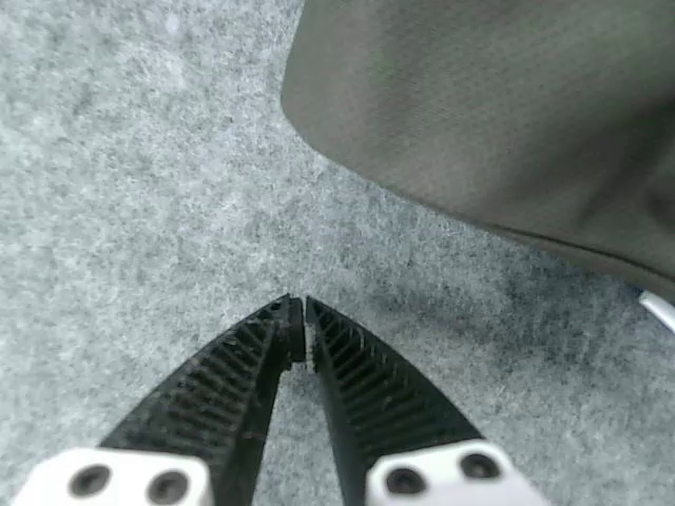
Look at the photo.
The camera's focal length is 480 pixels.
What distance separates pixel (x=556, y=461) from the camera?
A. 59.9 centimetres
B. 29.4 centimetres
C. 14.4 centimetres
C.
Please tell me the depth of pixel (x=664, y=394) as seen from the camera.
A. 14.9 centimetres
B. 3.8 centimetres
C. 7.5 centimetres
A.
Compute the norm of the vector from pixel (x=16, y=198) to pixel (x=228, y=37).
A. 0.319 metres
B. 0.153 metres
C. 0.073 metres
C.
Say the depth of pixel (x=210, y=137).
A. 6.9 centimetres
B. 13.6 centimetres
B.
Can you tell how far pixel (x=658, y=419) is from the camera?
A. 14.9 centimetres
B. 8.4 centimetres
A.
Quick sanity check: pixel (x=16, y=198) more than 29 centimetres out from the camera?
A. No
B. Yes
A.
